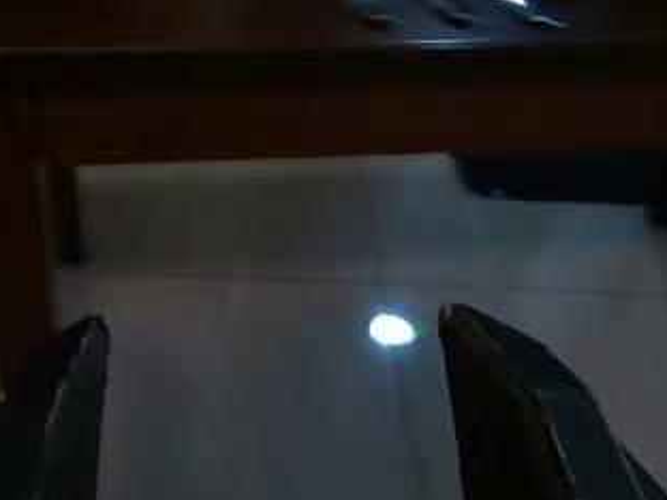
Operator: The point at x=127, y=118 and the point at x=313, y=125: distance? (in millimeters)
Robot: Estimated: 86 millimetres.
Operator: how about the point at x=127, y=118, is it farther than 200 millimetres from the camera
Yes or no?
Robot: yes
Operator: Give an estimate of the distance between the point at x=39, y=86 and the point at x=16, y=80. (in millimeters)
Robot: It comes to 10 millimetres.
Operator: i need the depth for the point at x=16, y=80
(in millimeters)
Robot: Somewhere near 359 millimetres.
Operator: From this vantage point, how far off is the point at x=313, y=125? (in millimeters)
Robot: Its depth is about 408 millimetres.
Operator: distance camera the point at x=39, y=86
(in millimeters)
Robot: Somewhere near 364 millimetres.
Operator: Which is at a greater distance from the camera, the point at x=118, y=26 or the point at x=5, y=360?
Robot: That's the point at x=5, y=360.
